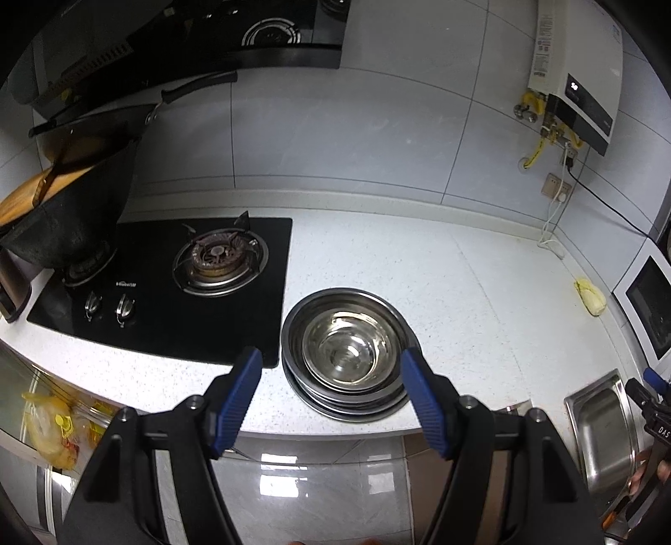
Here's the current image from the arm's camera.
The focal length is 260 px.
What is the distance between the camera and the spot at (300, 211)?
0.639 meters
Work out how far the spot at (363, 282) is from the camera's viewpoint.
0.478 meters
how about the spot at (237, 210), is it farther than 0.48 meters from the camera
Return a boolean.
true
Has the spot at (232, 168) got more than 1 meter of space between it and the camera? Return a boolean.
false
